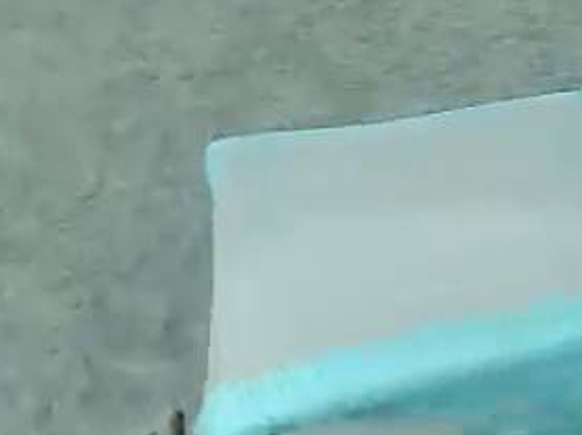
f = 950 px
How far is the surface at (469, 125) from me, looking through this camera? ~27.3 cm
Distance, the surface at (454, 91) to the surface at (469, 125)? ~2.5 cm
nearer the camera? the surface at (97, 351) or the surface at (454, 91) The surface at (97, 351)
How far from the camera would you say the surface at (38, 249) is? ~27.9 cm
